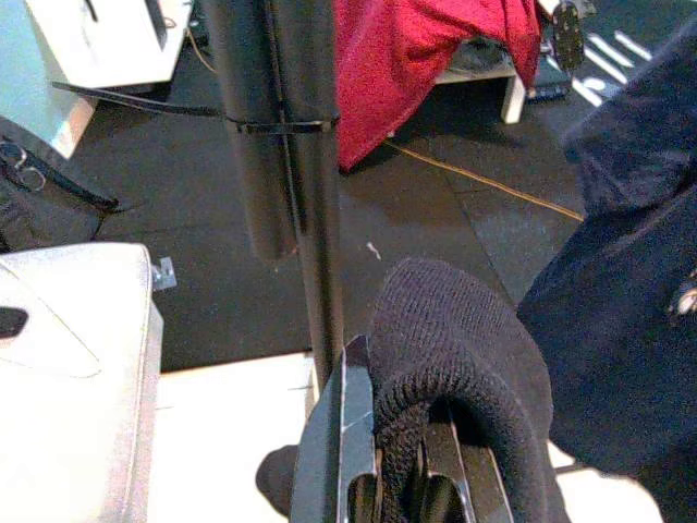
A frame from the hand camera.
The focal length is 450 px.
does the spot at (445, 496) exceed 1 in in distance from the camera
Yes

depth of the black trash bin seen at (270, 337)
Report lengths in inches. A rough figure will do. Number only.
Not in this picture

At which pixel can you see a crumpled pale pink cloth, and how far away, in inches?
Not in view

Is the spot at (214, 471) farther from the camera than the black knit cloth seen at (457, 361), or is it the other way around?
spot at (214, 471)

